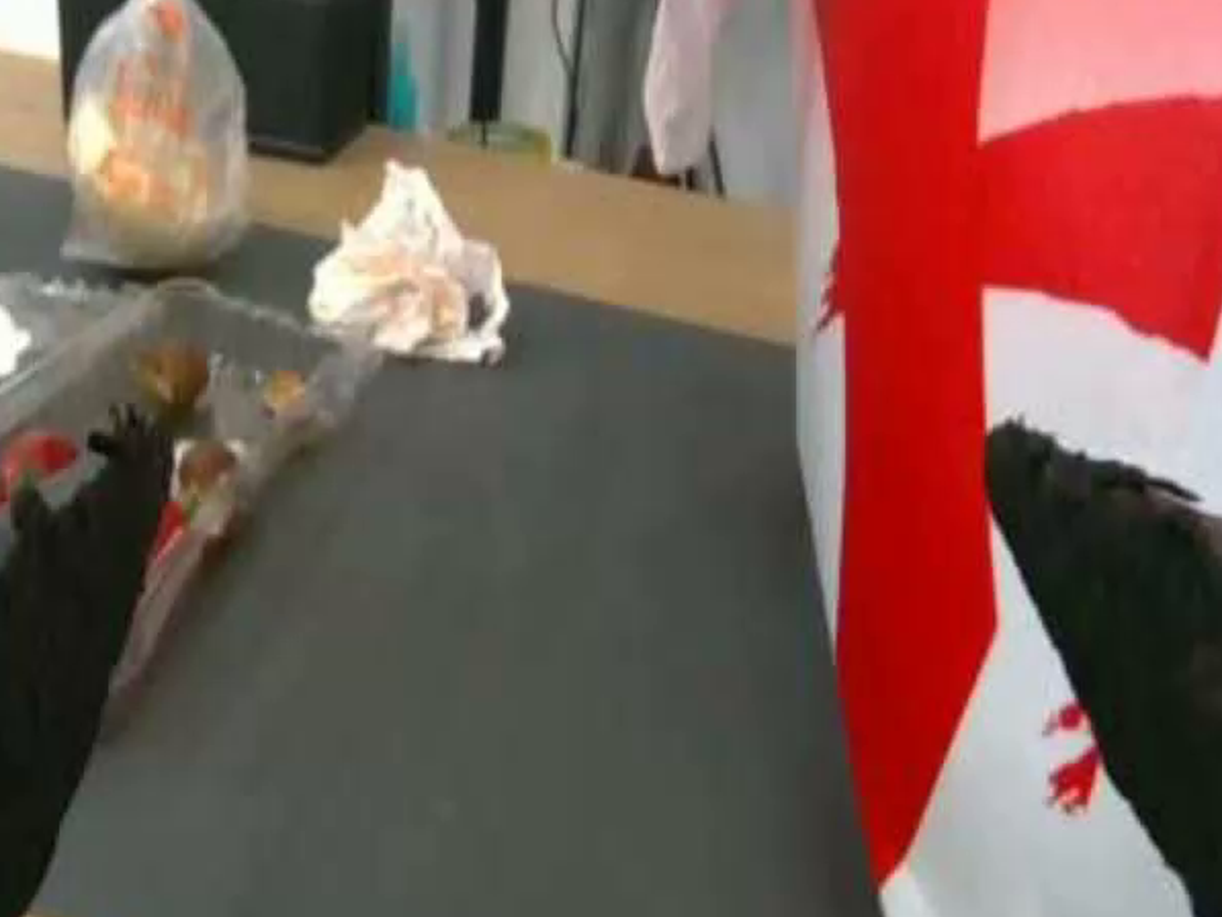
- is the crumpled tissue at (414, 273) over 2.3 inches wide
- yes
- Give me the depth of the takeout bag at (1157, 127).
- 6 inches
